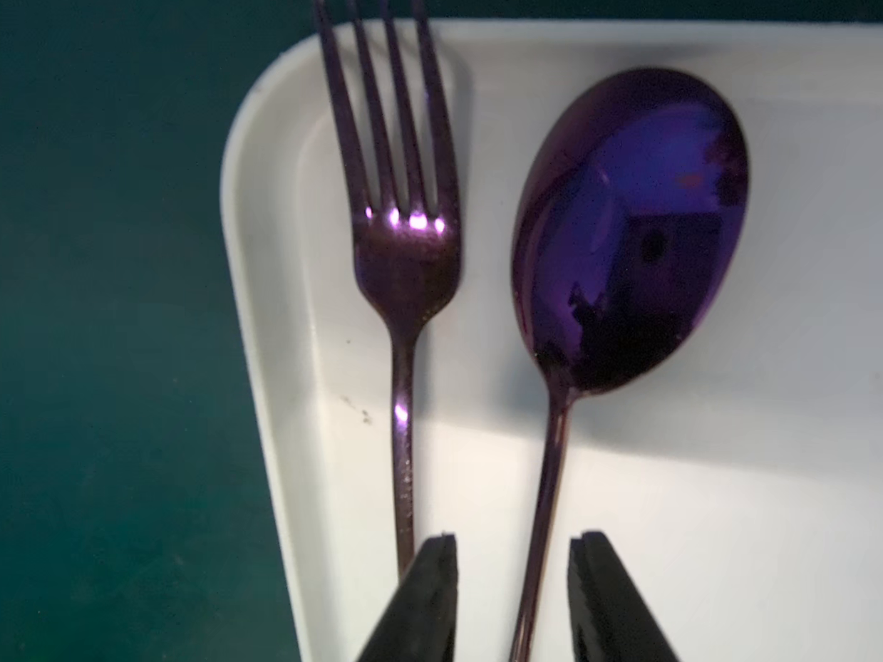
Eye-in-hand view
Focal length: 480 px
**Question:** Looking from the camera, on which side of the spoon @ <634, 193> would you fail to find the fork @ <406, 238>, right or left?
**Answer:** right

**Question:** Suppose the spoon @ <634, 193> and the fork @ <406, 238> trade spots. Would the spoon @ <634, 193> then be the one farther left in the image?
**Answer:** yes

